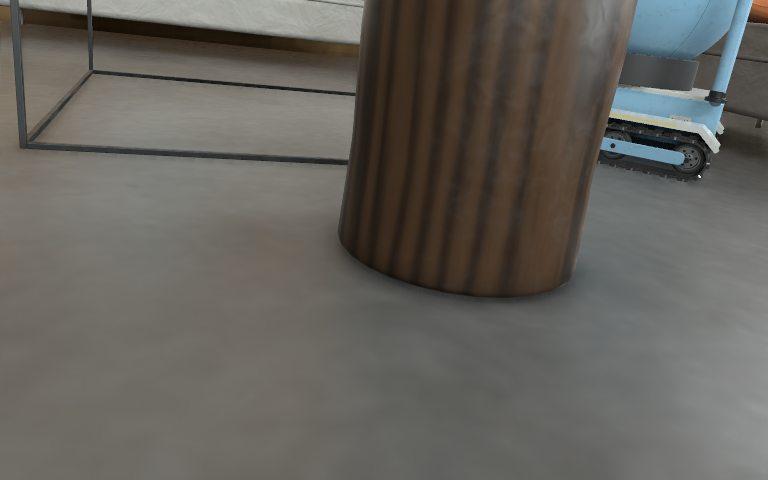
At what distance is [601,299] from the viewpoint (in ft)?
2.770

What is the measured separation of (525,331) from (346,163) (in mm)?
723

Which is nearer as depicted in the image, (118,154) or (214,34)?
(118,154)

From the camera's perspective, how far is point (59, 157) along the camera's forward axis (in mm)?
1148

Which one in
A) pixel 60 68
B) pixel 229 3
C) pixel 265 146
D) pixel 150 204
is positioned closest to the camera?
pixel 150 204

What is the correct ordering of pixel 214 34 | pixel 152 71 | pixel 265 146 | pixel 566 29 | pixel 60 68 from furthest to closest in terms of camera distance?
pixel 214 34
pixel 152 71
pixel 60 68
pixel 265 146
pixel 566 29

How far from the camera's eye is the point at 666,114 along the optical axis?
170.2cm

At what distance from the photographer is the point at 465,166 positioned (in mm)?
745

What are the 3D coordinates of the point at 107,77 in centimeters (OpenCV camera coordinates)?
(-88.6, -52.1, 206.7)

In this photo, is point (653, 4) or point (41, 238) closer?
point (41, 238)

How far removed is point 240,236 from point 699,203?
1055 mm

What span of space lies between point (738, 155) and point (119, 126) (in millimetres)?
1942

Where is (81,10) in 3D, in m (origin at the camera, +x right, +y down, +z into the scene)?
(-1.235, -0.937, 2.631)

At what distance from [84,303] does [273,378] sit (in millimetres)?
233

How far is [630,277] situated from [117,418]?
2.357 ft

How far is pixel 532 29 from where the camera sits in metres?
0.689

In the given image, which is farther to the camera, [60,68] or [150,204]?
[60,68]

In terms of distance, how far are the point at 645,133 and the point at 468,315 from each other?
1.133m

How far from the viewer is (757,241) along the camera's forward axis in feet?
3.945

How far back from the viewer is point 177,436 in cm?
48.8

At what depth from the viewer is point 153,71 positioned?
2328 millimetres

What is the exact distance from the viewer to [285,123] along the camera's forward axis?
5.619 ft

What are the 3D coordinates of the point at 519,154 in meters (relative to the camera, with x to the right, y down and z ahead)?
(0.156, -0.098, 0.741)
